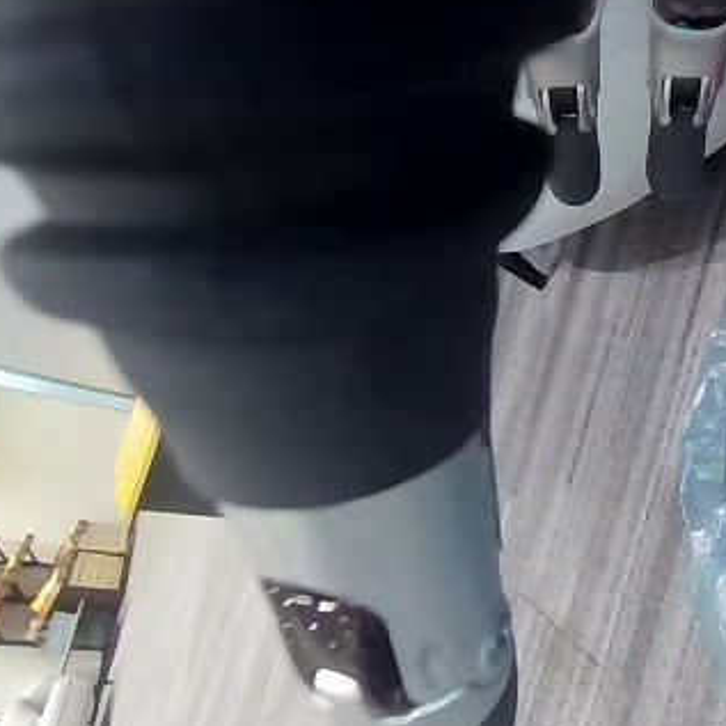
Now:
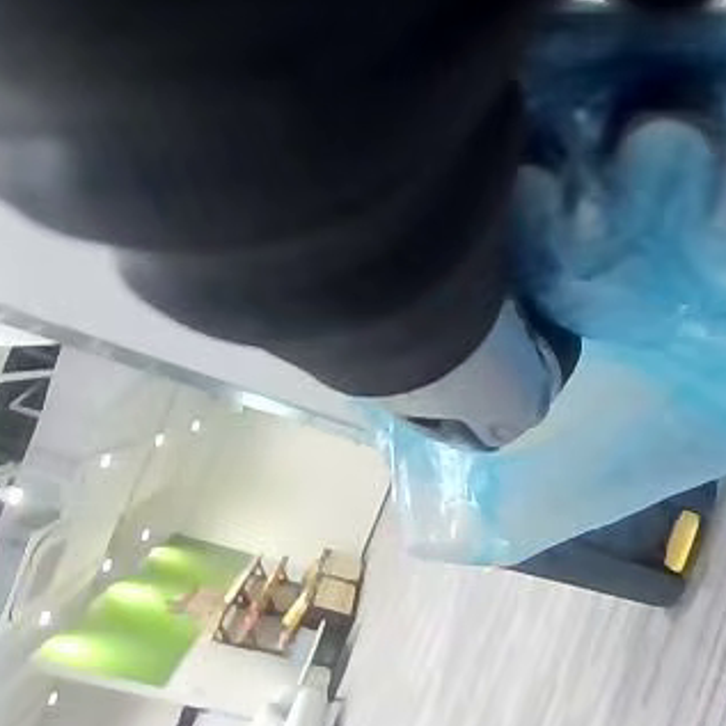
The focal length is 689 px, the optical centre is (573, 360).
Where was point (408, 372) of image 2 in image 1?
on the gripper
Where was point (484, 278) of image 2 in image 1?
on the gripper
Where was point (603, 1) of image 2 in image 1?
moved
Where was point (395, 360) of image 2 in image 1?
on the gripper
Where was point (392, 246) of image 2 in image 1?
on the gripper
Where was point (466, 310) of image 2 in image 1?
on the gripper
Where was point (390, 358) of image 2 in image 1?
on the gripper
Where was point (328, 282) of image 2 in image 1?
on the gripper
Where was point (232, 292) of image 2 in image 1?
on the gripper
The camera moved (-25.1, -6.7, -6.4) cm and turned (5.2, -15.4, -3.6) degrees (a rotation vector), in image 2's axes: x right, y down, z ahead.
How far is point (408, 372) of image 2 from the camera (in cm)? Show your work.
In image 1: it moves with the camera, so can't triangulate
Estimated depth ≈ 8.5 cm
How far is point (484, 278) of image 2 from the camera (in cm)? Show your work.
In image 1: it moves with the camera, so can't triangulate
Estimated depth ≈ 7.6 cm
